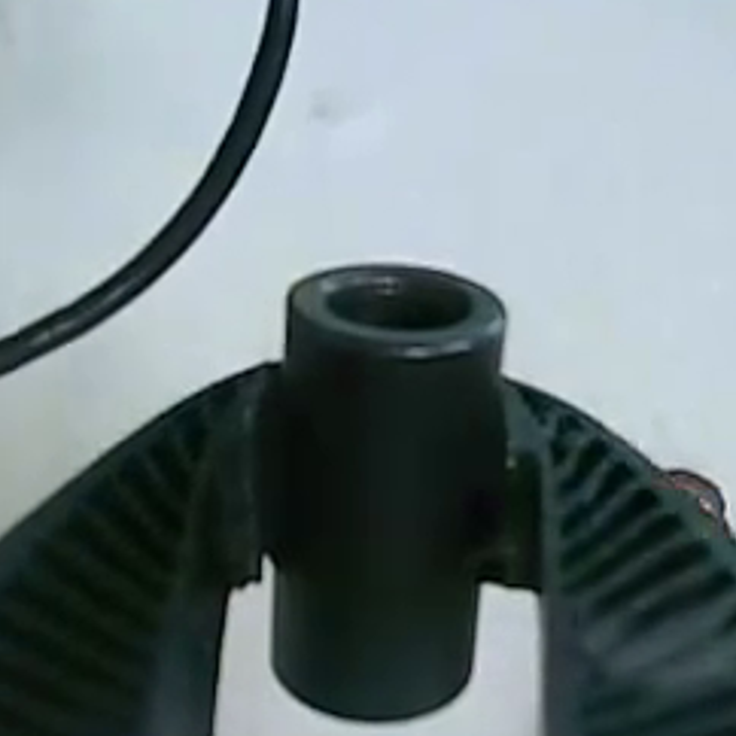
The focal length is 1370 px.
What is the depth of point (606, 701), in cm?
8.8
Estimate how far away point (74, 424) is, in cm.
27.1
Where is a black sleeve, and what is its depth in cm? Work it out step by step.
Position in the image: (384, 488)
Edges: (387, 266), (387, 722)
Span in pixels = 722 - 266 = 456 px
Actual span ≈ 4.2 cm
Depth = focal length · actual span / span in pixels = 1370 · 4.2 / 456 = 12.6 cm
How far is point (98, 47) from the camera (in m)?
0.36
